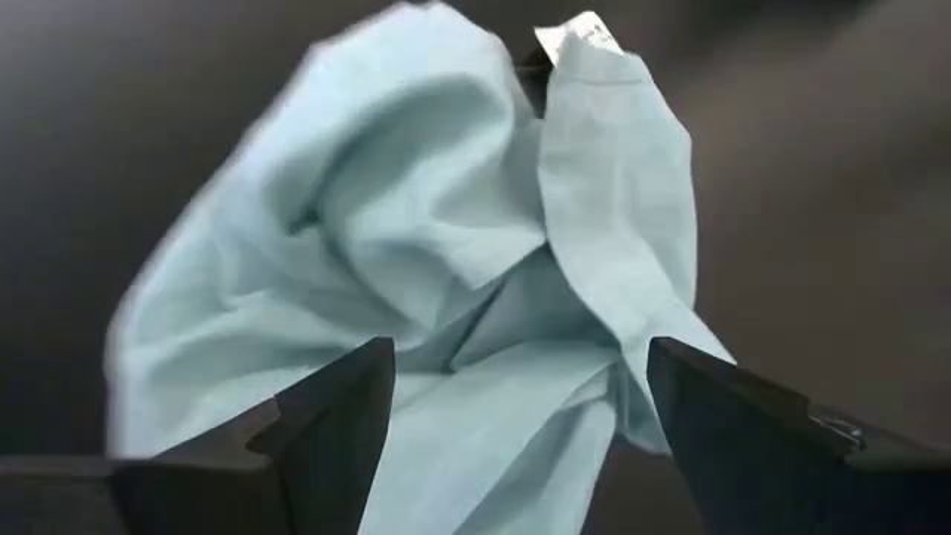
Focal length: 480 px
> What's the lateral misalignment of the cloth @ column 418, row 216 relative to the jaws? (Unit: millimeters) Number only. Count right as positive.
-31
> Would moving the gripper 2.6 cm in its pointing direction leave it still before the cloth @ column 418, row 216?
yes
